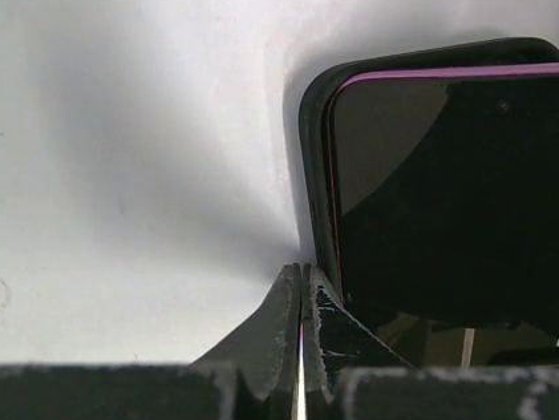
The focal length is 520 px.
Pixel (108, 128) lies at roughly 12.8 centimetres from the camera.
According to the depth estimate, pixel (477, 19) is 14.2 centimetres from the camera.
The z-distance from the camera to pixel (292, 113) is 13.8 centimetres.
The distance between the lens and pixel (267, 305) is 11.3 centimetres.
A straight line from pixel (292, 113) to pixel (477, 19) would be 5.9 centimetres long.
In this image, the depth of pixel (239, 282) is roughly 15.0 centimetres.
